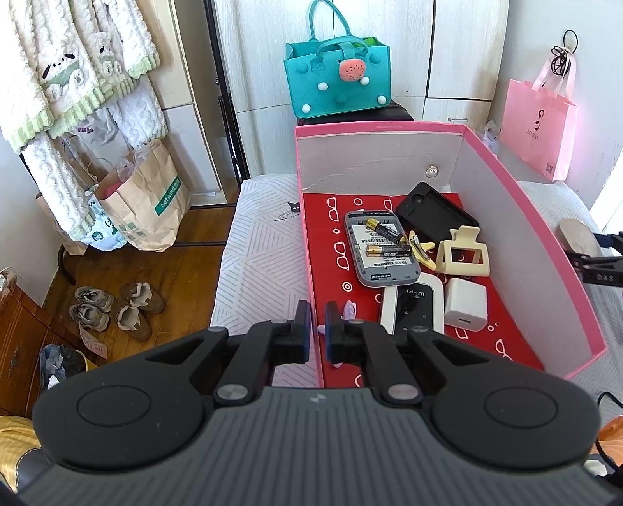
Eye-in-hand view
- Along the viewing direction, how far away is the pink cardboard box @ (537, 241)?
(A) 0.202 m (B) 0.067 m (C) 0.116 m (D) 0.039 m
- A
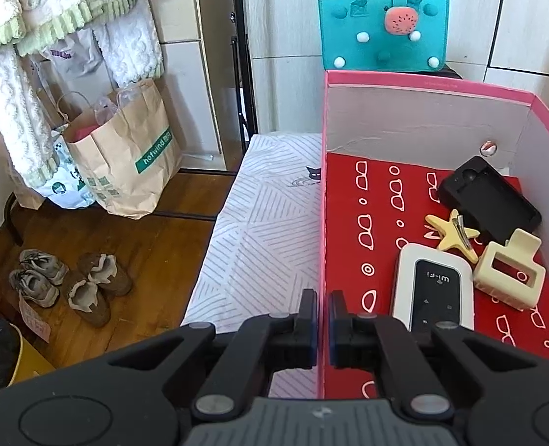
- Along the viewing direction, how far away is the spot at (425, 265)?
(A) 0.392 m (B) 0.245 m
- B
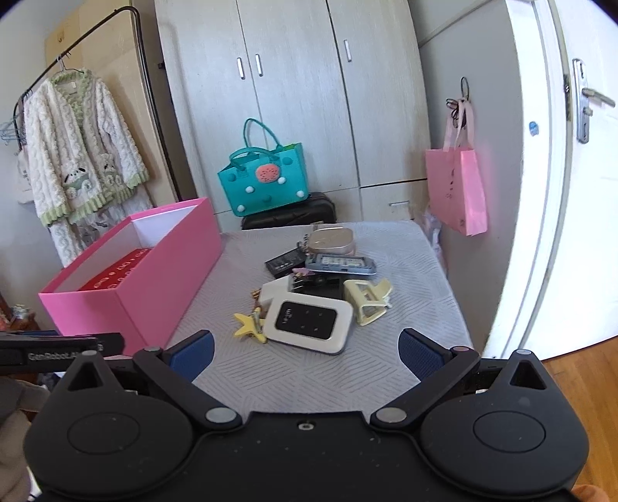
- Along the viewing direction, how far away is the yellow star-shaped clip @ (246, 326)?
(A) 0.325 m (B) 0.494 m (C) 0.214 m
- A
